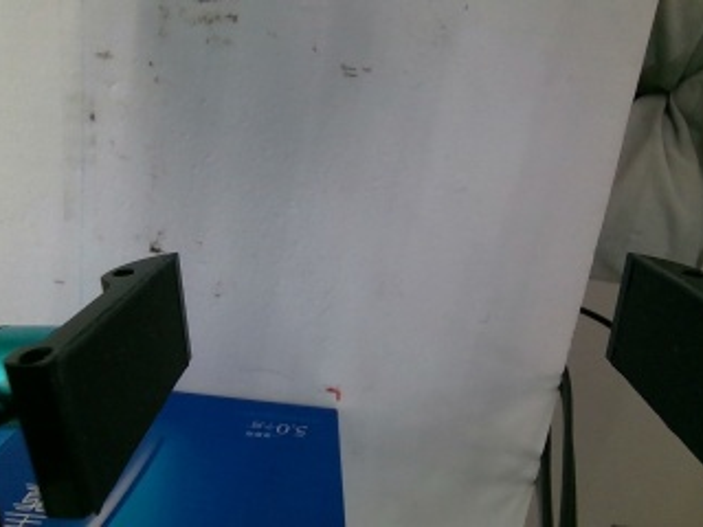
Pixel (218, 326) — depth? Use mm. 281 mm
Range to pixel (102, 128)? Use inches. 9.9 in
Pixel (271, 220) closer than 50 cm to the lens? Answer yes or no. yes
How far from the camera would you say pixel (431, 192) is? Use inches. 10.7 in
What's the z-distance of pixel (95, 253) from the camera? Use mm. 266 mm
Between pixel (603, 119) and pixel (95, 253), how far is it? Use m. 0.297 m
